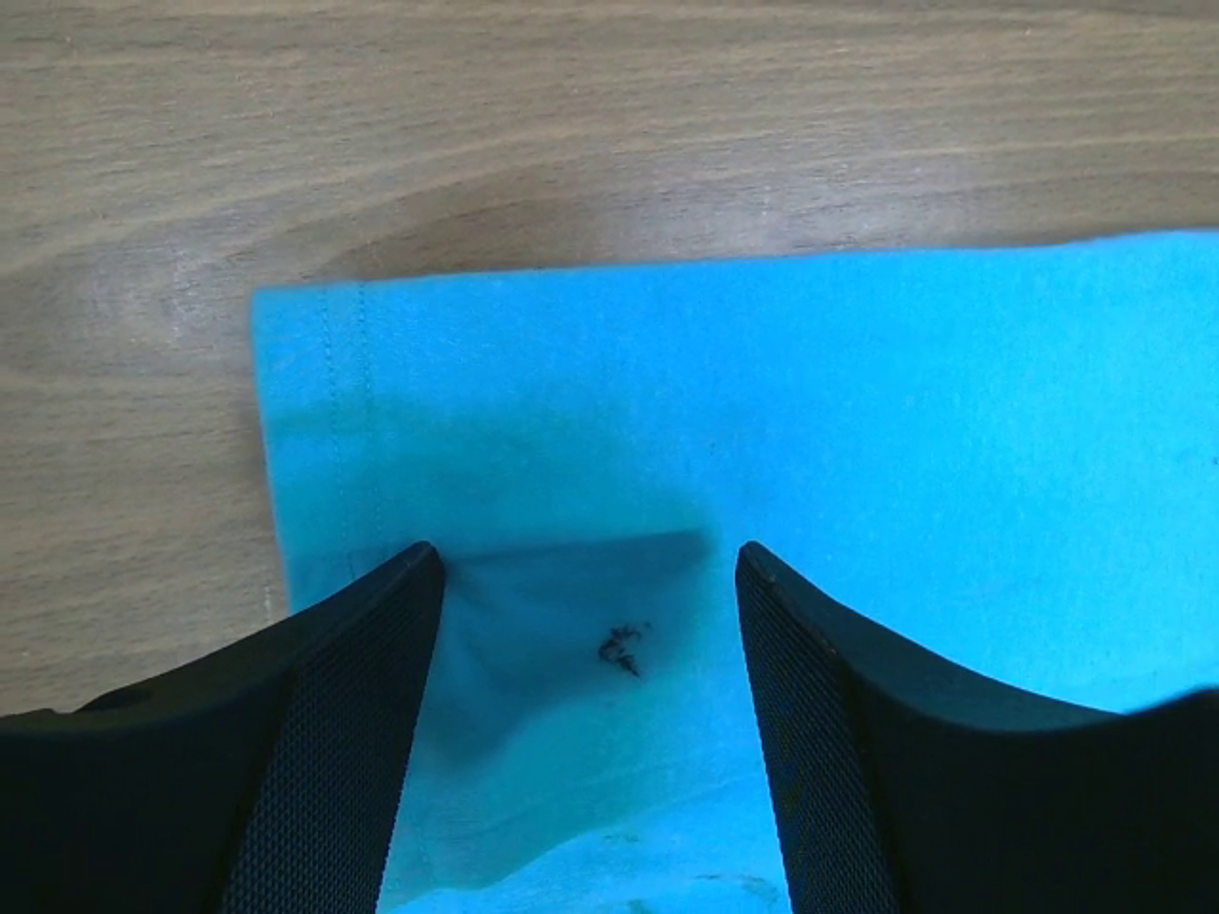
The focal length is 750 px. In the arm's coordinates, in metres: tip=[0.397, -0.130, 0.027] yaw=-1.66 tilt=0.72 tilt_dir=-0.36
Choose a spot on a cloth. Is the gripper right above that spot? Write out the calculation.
Cloth: at (972, 437)
Where the gripper would land: (574, 547)
Offset right in the picture ~ 0.093 m
Offset up in the picture ~ 0.021 m
Picture right, in the arm's axes = (cos(yaw), sin(yaw)) = (cos(-1.66), sin(-1.66)) = (-0.089, -0.996)
Picture up, in the arm's axes = (-sin(yaw), cos(yaw)) = (0.996, -0.089)
Move = offset right * picture right + offset up * picture up = 0.093 * (-0.089, -0.996) + 0.021 * (0.996, -0.089) = (0.013, -0.094) m
Goal = tip + move = (0.397, -0.130) + (0.013, -0.094) = (0.410, -0.224) m
Distance to move = sqrt(0.013**2 + (-0.094)**2) = 0.095 m
Lined up (within 0.02 m)? 0.095 >= 0.02, so no
